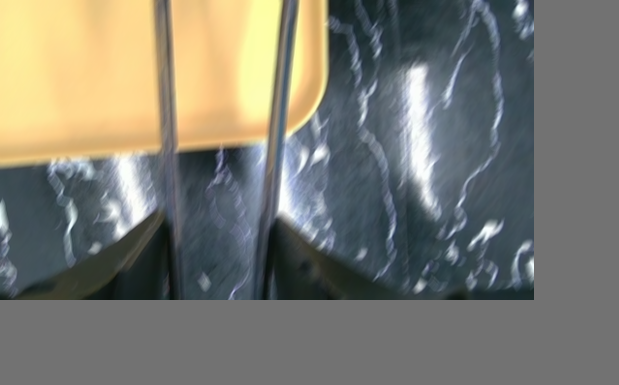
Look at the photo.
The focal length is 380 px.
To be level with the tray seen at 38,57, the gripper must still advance 92 millimetres.
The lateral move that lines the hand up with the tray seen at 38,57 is 96 millimetres left.
